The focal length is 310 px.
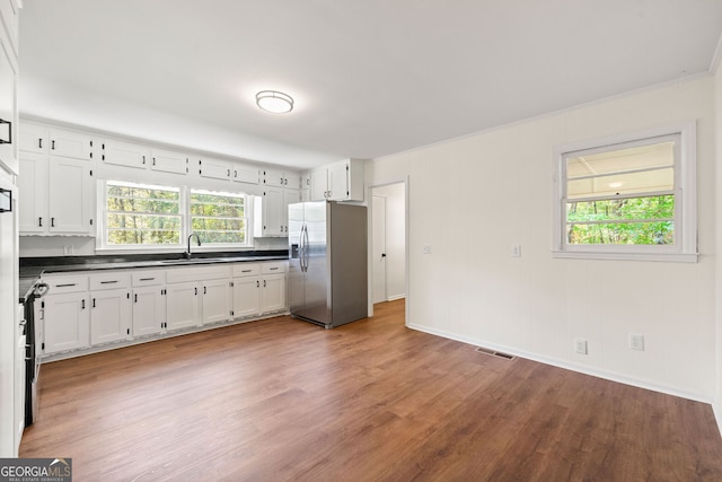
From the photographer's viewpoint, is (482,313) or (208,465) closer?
(208,465)

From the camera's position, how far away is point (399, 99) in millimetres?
2705

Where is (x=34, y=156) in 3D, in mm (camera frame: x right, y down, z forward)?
(-3411, -884, 3244)

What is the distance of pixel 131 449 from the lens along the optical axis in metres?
1.84

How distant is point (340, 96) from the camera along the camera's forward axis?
2643mm

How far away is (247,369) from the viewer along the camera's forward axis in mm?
2943

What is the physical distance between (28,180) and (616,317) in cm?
580

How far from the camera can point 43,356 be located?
3.04m

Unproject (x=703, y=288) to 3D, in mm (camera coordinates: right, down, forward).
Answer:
(2567, 355, 2328)

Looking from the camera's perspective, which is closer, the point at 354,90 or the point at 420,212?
the point at 354,90

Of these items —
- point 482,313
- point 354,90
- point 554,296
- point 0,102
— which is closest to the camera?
point 0,102

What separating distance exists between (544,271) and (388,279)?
10.8 ft

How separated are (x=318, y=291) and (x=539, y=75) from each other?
3.46 metres

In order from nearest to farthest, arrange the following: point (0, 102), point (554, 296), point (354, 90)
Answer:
point (0, 102) < point (354, 90) < point (554, 296)

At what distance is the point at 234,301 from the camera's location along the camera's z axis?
4414 millimetres

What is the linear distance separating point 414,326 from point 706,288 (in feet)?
9.11

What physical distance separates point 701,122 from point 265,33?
3169 mm

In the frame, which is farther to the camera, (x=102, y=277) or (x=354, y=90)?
(x=102, y=277)

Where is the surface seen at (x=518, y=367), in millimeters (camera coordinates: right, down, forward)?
(1511, 1213, 2982)

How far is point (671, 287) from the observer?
2443mm

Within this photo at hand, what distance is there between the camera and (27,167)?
10.5 ft

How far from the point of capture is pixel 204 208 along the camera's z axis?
471 cm

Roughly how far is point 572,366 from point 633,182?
5.68 ft
